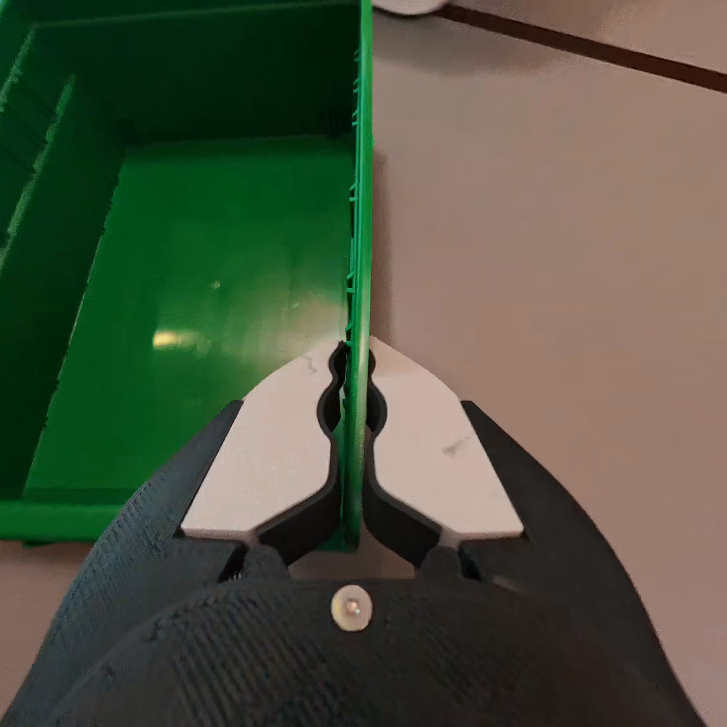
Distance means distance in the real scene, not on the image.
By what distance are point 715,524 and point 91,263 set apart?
395mm

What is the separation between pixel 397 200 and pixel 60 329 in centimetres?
23.8

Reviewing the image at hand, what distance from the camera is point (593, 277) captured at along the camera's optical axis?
0.737 ft

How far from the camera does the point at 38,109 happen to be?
0.204 m

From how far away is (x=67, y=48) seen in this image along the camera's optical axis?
0.698ft

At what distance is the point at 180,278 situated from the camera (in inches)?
9.02

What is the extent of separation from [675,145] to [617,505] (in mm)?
255

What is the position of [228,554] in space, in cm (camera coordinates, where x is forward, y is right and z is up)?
(6.0, -2.4, -3.3)

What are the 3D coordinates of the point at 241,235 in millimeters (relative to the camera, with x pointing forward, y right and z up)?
(239, -85, 89)

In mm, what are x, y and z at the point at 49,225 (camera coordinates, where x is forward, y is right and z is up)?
(207, -193, 85)

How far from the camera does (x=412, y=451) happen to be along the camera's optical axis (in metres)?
0.080

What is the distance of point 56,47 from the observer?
21.2 centimetres

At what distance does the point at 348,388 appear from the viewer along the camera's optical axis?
12.6 cm

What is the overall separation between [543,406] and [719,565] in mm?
103

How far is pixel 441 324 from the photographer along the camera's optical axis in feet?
0.717

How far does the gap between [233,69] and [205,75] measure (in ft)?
0.068

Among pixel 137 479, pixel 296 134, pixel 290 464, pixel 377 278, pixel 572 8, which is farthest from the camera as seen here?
pixel 572 8

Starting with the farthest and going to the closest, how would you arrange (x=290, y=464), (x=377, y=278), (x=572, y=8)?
1. (x=572, y=8)
2. (x=377, y=278)
3. (x=290, y=464)

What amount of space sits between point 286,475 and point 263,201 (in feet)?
0.757

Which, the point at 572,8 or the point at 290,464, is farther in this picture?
the point at 572,8

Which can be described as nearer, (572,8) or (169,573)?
(169,573)

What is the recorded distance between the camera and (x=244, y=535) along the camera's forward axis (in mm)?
62
